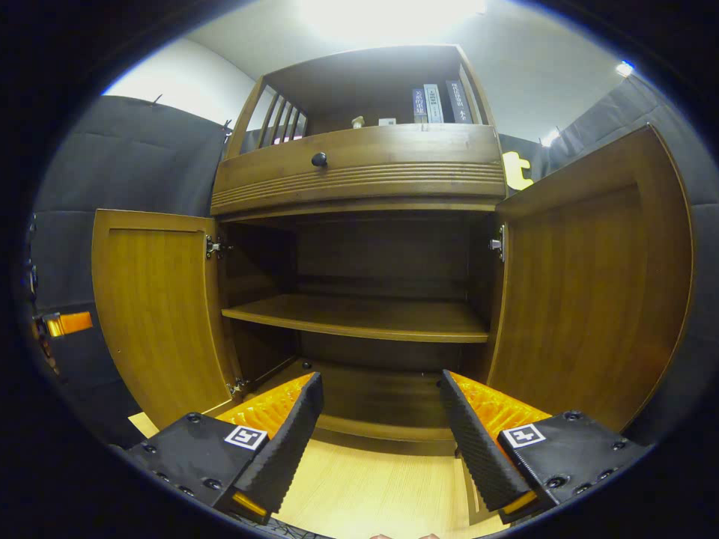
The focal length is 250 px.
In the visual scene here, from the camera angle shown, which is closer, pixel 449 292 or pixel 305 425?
pixel 305 425

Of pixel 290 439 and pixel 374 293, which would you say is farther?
pixel 374 293

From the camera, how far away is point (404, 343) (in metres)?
0.67

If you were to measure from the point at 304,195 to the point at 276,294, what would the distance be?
36.8 centimetres

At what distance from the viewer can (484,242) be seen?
39.3cm

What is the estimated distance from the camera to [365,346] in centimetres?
70.5

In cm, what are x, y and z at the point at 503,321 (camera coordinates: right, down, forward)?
(18.6, 7.6, 26.4)

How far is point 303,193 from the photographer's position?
14.23 inches

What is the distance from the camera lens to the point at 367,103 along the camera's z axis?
2.013ft

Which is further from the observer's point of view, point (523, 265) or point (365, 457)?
point (365, 457)

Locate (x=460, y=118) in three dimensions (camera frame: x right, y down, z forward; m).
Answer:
(0.213, -0.384, 0.399)

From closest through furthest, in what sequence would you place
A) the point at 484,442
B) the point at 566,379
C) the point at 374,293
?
the point at 484,442 < the point at 566,379 < the point at 374,293

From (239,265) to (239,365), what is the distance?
0.27 m

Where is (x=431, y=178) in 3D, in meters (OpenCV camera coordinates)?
(0.098, -0.146, 0.304)

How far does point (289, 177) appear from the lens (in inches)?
14.59

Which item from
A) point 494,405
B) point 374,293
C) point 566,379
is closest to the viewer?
point 494,405

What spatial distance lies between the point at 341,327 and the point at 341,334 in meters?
0.01

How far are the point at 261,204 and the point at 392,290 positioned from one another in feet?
1.37

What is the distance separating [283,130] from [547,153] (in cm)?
136.8

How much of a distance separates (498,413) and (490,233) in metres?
0.34

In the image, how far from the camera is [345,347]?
0.72 metres

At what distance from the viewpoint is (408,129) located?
31.3cm

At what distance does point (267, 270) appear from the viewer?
602mm
